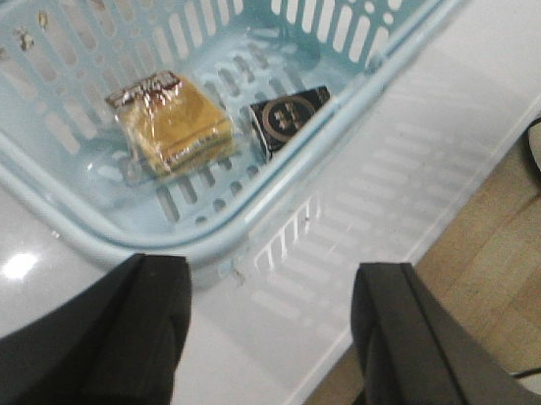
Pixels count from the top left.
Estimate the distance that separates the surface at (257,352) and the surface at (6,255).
~8.8 inches
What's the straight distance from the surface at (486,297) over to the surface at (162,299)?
~47.9 inches
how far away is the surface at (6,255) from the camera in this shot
~16.1 inches
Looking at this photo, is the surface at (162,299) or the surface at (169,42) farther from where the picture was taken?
The surface at (169,42)
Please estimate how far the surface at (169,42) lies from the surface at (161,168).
~4.9 inches
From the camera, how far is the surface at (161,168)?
~15.2 inches
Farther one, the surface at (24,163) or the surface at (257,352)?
The surface at (257,352)
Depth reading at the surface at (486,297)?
~46.0 inches
